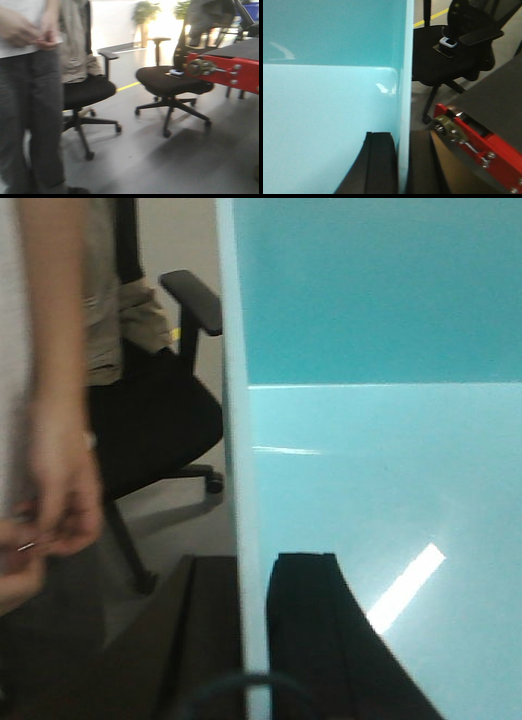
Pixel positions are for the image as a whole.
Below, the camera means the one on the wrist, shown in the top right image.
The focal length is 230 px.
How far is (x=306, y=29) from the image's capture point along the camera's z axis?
229 millimetres

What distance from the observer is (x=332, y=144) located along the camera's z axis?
20.3cm

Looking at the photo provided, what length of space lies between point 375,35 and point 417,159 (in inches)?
6.40

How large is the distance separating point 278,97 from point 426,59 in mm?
1208

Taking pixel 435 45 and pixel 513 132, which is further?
pixel 435 45

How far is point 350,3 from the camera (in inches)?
8.32

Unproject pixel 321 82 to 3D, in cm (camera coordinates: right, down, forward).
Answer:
(-7.3, -1.5, 23.8)

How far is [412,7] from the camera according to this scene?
6.38 inches

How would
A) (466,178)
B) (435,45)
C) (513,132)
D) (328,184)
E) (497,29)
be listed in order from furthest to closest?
1. (435,45)
2. (497,29)
3. (513,132)
4. (328,184)
5. (466,178)

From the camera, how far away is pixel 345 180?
0.08 meters

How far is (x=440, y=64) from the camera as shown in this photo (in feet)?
4.39

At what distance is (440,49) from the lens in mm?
1423

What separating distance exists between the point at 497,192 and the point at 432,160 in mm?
26

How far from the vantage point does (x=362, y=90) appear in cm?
23.4

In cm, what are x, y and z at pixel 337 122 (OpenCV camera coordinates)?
(-5.1, 2.4, 21.6)

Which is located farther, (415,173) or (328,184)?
(328,184)

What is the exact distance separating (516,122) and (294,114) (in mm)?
512
